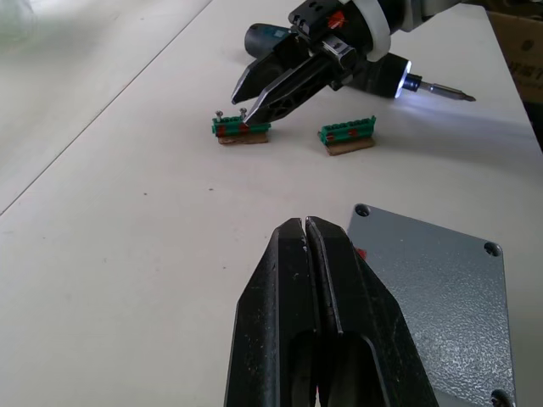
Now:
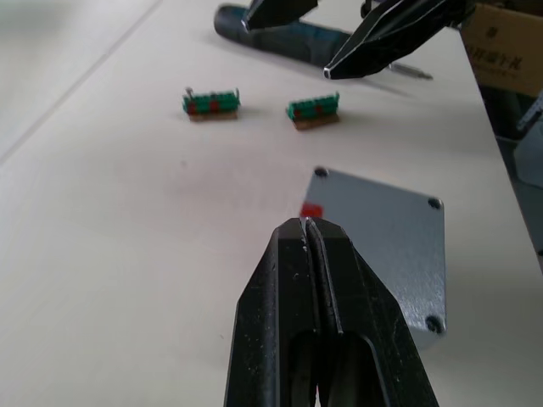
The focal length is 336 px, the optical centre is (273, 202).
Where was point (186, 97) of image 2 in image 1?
[215, 120]
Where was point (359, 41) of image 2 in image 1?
moved
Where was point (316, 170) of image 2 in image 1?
[357, 209]
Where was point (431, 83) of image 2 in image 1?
[473, 105]
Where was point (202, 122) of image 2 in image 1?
[231, 146]
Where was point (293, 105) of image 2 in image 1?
[327, 129]
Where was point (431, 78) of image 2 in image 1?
[473, 100]
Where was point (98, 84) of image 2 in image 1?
[128, 105]
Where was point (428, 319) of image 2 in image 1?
[493, 393]
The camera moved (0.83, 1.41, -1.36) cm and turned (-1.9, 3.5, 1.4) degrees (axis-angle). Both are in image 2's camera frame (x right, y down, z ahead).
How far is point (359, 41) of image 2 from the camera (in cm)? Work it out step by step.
Match in image 1: it moved, so can't triangulate
Depth by eye ≈ 14.1 cm
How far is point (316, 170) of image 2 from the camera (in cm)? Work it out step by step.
Match in image 1: (357, 209)
Lens distortion: small
Corrected for the turn = (357, 209) rotated by (1.9, -3.5, -1.4) degrees = (335, 196)
Parallax in y = 196 − 170 = 26 px
Pixels from centre = 196 − 202 = -6 px
Depth = (focal length × move down − pixels from centre × move ahead) / parallax = (336 × 1.41 − (-6) × (-1.36)) / 26 = (473.76 − 8.16) / 26 = 465.6 / 26 = 17.9 cm
